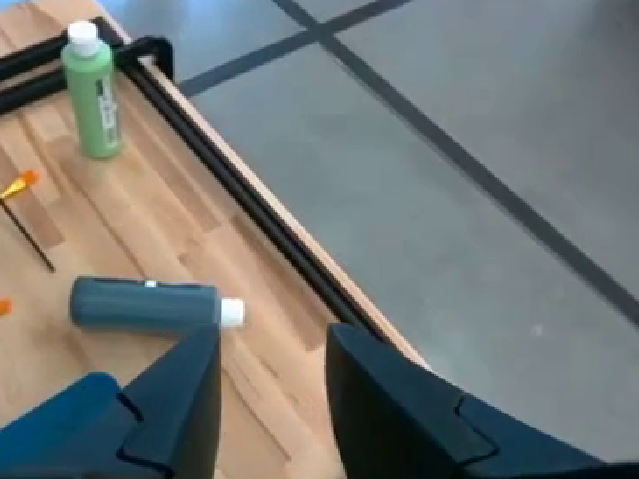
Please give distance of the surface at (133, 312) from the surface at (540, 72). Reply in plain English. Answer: My estimate is 220 cm.
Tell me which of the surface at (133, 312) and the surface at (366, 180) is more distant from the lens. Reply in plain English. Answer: It's the surface at (366, 180).
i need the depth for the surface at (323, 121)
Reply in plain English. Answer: It's roughly 198 cm from the lens.
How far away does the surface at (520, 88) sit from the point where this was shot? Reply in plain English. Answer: Around 227 cm.
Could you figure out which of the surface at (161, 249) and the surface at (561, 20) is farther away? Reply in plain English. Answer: I think the surface at (561, 20).
